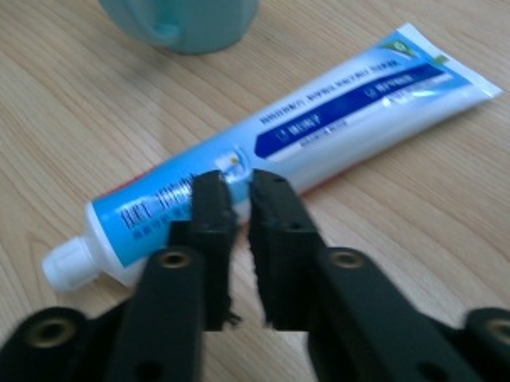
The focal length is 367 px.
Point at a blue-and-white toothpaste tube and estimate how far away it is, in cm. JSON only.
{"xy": [286, 155], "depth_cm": 14.4}
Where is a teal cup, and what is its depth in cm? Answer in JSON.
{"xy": [185, 12], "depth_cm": 18.8}
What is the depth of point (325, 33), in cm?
21.2
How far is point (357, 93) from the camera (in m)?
0.158
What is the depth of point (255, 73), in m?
0.205
